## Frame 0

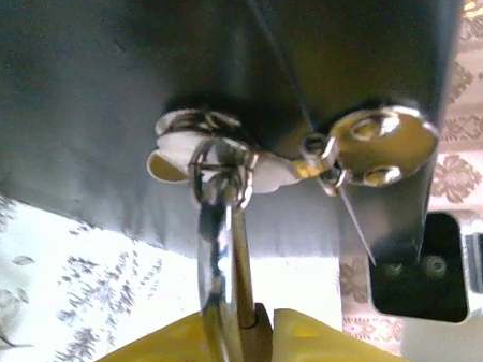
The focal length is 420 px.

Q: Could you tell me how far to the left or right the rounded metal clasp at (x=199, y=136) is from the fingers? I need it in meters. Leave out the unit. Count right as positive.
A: -0.008
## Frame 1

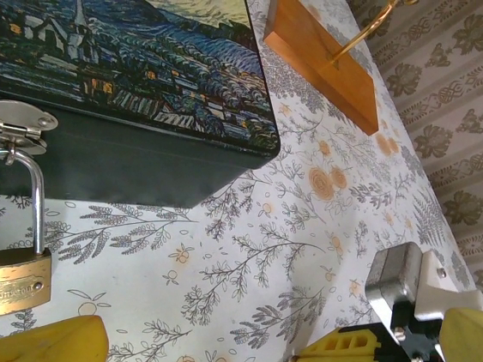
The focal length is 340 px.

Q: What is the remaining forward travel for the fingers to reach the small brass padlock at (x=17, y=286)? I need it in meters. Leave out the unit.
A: 0.042
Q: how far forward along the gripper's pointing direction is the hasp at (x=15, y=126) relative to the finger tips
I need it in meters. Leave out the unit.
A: 0.043
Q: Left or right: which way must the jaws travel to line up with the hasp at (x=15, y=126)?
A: left
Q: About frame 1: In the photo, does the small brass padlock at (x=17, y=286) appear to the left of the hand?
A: Yes.
